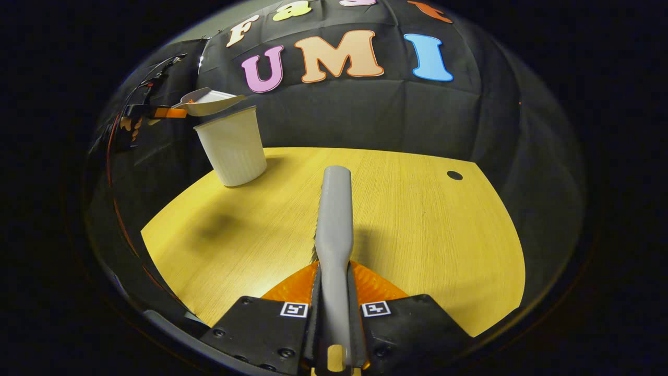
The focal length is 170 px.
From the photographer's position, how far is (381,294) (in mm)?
78

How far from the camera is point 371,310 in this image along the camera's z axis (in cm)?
5.8

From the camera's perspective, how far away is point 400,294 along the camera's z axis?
0.077 meters

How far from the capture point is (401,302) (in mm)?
61

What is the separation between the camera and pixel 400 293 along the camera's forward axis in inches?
3.03

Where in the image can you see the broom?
(334, 219)

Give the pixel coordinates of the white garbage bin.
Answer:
(232, 149)

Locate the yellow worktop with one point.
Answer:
(396, 209)

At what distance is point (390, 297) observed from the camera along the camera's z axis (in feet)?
0.245

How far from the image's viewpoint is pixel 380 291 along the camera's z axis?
8.2 centimetres
